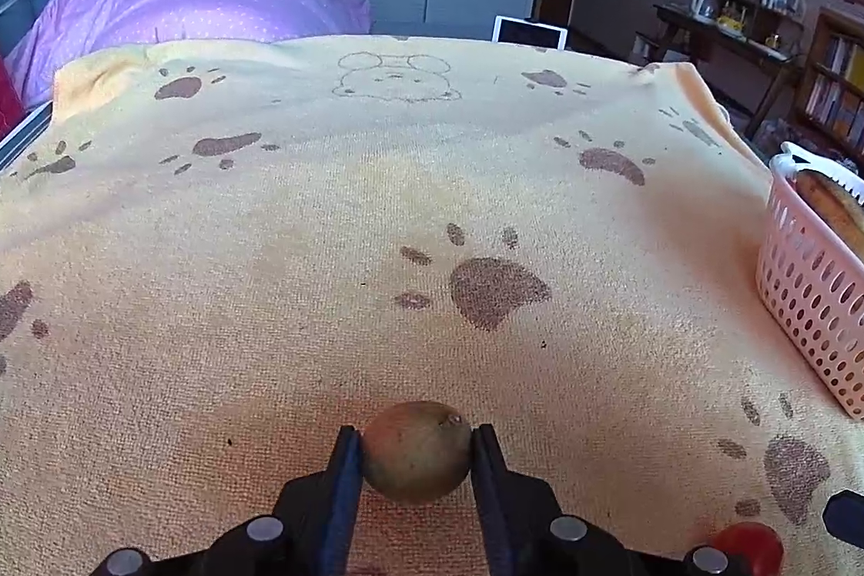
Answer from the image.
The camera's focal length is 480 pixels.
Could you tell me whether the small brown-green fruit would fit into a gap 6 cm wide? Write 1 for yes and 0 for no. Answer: 1
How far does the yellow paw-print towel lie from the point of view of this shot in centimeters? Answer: 19 cm.
